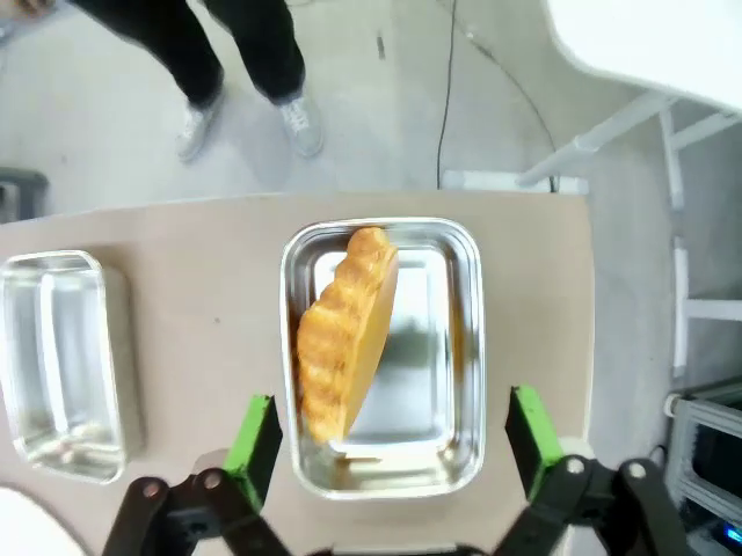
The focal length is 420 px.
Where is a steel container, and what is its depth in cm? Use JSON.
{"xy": [464, 349], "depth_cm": 28.5}
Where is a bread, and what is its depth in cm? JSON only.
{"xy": [339, 336], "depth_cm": 24.1}
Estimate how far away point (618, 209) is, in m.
1.182
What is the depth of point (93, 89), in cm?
118.9
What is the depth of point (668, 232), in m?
1.186
